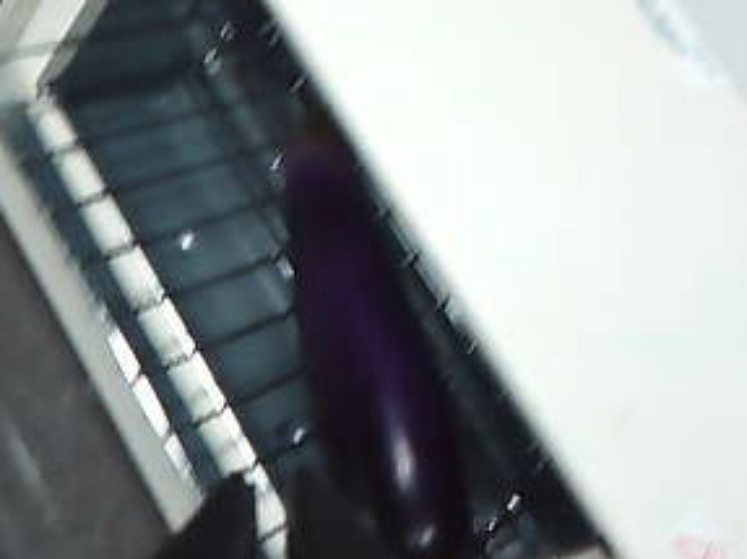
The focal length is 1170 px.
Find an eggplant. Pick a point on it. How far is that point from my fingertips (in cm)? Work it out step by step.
Where the fingertips would meet: pixel (274, 506), depth ≈ 12.3 cm
Eggplant: pixel (370, 349), depth ≈ 41.5 cm
Ahead = object depth − fingertip depth = 41.5 − 12.3 = 29.2 cm
Right of the fingertips ≈ 3.6 cm
Down from the fingertips ≈ 1.5 cm
Distance = √(ahead² + right² + down²) = √(29.2² + 3.6² + 1.5²) = 29.5 cm
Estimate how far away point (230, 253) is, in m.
0.535
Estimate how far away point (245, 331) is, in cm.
47.5
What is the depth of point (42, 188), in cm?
50.2
